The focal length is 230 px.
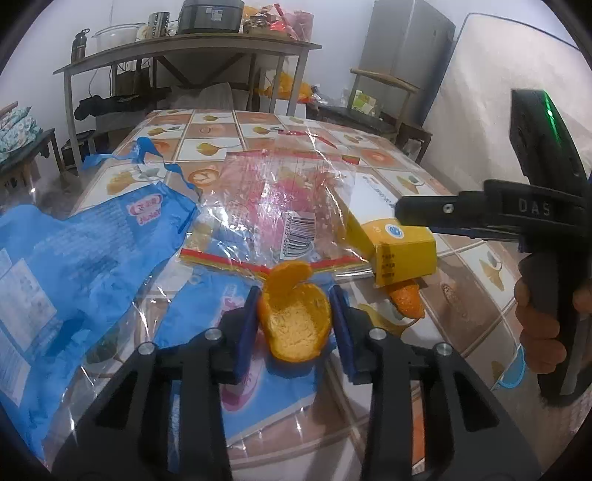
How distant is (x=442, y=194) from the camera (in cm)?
33.8

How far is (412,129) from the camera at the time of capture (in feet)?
4.08

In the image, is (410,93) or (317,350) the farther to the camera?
(410,93)

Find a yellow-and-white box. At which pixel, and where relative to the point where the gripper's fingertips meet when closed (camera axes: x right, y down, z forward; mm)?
(400, 241), offset (75, -32, 24)

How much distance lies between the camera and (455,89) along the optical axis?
1.22 m

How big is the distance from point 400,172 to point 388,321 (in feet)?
1.02

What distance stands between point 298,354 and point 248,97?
1.53m

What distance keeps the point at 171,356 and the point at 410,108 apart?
2.23 metres

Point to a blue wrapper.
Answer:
[74, 266]

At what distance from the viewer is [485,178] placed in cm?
112.6

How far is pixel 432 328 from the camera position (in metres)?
0.14

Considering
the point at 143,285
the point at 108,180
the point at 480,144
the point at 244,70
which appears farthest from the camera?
the point at 244,70

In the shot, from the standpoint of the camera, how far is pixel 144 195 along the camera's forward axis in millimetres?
137

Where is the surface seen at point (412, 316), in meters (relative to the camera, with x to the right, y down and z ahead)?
(0.086, 0.059, 0.147)

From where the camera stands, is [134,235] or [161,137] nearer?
[134,235]

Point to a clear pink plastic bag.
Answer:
(281,207)

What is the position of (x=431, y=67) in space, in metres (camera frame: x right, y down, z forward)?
(1.193, -1.503, 1.323)

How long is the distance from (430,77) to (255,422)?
7.691 feet

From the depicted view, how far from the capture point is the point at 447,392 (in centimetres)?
4.4

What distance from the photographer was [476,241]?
0.25m

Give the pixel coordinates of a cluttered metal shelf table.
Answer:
[185,48]

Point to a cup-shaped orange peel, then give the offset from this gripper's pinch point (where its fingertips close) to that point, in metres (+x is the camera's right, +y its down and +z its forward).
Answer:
(294, 326), offset (-0.001, 0.008, -0.028)
